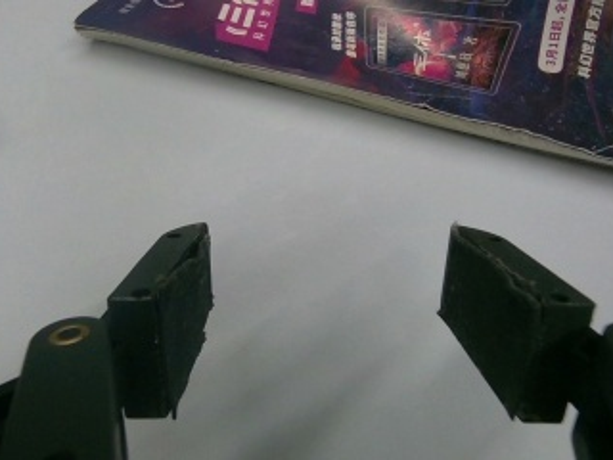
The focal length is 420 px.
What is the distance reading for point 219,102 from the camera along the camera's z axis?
174 mm

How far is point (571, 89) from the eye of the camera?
183 millimetres

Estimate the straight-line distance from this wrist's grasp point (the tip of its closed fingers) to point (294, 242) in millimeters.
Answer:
29

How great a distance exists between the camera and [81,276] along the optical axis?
0.124 m

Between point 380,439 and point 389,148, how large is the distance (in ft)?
0.357

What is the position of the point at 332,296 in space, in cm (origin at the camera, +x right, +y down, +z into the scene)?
(0.8, 2.1, 13.3)

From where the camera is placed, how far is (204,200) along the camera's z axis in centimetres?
14.6

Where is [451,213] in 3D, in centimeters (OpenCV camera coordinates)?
(5.4, -0.6, 15.7)

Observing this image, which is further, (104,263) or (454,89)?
(454,89)

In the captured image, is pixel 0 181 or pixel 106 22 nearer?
pixel 0 181

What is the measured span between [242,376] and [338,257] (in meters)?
0.049

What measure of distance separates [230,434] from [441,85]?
0.534 ft

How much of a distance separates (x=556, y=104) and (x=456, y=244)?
13.6 centimetres

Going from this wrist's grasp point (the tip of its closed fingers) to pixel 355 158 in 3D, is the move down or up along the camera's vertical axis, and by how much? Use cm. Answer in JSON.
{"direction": "up", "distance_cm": 3.6}

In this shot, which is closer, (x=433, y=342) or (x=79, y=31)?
(x=433, y=342)

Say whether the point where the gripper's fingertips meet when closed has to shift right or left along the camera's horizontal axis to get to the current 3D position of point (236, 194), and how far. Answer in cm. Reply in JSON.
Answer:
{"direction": "left", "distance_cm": 3.0}

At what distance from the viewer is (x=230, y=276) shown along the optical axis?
0.131m

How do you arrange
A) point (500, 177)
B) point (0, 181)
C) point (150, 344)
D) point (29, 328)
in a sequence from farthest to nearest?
1. point (500, 177)
2. point (0, 181)
3. point (29, 328)
4. point (150, 344)

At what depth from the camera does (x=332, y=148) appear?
16.8cm

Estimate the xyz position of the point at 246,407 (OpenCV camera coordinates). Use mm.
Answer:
(-16, 48, 111)

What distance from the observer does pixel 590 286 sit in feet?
0.484

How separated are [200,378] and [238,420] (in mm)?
15

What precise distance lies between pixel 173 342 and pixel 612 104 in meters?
0.200

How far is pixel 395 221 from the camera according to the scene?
0.152 meters

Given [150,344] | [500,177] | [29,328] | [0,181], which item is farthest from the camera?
[500,177]

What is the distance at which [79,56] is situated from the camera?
179 millimetres

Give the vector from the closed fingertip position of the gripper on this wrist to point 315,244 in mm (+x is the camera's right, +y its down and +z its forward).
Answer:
(-2, -3, 28)
